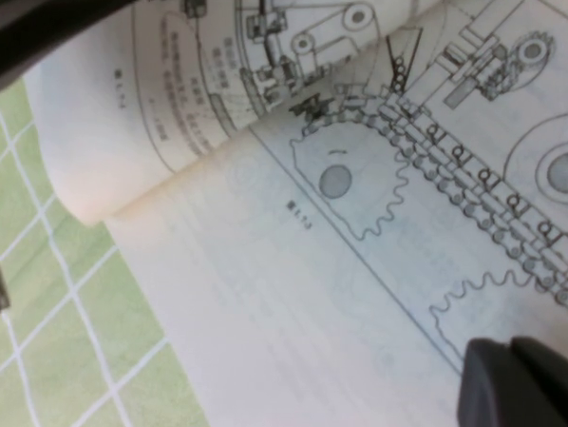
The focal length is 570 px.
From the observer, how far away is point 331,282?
158mm

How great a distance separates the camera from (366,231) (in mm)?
157

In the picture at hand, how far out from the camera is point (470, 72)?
0.504 feet

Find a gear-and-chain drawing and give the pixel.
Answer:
(431, 168)

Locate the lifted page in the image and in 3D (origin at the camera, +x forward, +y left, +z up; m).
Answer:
(166, 101), at (0.172, 0.035, 0.033)

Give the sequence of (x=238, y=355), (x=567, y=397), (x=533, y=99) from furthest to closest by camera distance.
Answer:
1. (x=238, y=355)
2. (x=533, y=99)
3. (x=567, y=397)

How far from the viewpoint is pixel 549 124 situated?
0.140 m

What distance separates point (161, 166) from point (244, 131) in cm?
2.9

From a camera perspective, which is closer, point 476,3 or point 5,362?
point 476,3

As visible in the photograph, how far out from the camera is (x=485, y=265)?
138 mm

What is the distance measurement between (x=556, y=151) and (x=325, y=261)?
0.064 meters

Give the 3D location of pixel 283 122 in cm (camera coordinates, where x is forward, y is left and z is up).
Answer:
(18.1, 0.0, 2.9)

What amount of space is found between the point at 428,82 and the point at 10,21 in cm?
10.4

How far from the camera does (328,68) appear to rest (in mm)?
172

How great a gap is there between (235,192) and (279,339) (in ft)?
0.165

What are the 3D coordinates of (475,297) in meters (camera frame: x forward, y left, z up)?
(0.137, -0.045, -0.020)

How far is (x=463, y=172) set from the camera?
147 millimetres

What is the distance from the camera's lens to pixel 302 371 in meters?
0.155

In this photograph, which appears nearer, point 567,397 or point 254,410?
point 567,397
